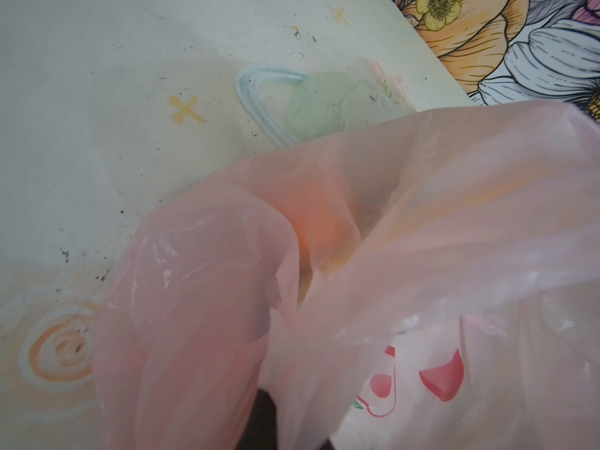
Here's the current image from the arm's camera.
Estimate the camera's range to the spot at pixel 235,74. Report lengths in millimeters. 183 mm.
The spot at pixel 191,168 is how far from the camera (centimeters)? 14.9 cm.
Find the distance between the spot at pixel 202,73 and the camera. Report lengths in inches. 6.6 in.
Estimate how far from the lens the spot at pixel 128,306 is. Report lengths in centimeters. 12.0 cm.
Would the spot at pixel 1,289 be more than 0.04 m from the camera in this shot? Yes.
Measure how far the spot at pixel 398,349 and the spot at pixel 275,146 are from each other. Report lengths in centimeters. 17.2 cm.
